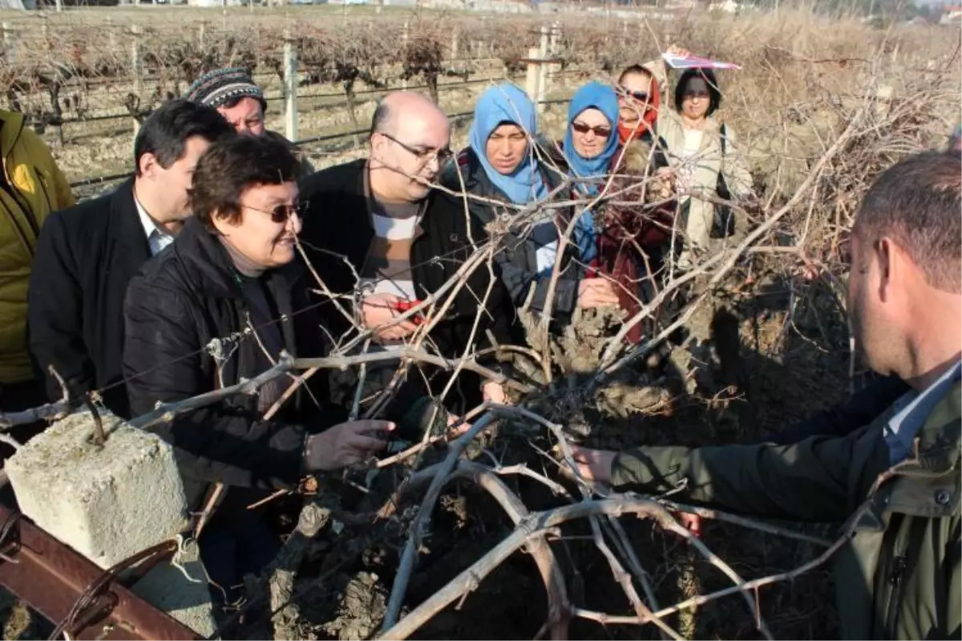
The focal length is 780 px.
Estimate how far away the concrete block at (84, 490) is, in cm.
109.4
